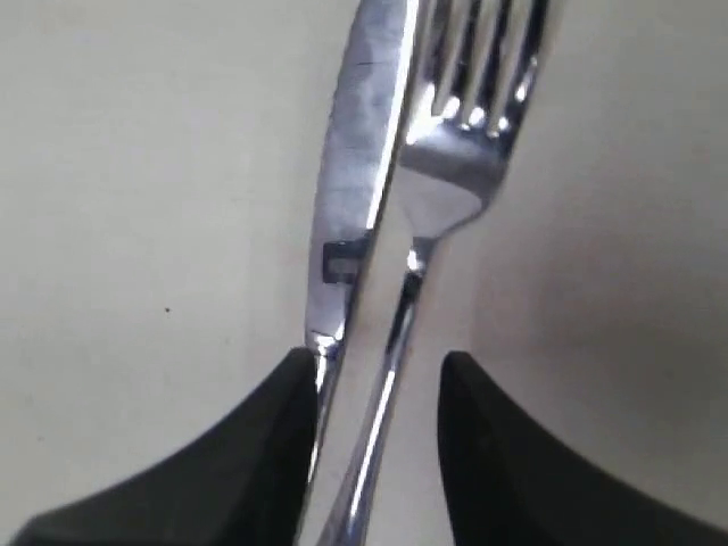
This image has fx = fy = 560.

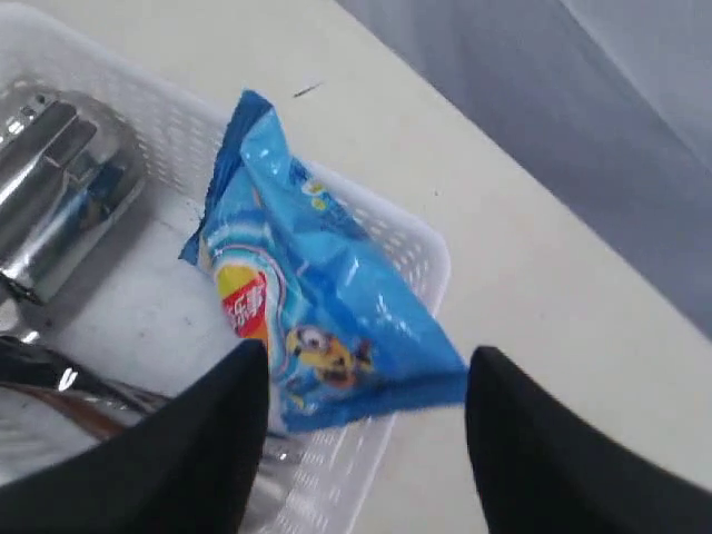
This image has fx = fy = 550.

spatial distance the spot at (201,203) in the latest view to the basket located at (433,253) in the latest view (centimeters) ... 13.7
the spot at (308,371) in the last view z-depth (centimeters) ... 21.6
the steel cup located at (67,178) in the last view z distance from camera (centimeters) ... 23.5
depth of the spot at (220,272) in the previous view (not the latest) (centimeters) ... 15.8
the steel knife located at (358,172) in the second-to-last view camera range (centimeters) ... 14.0
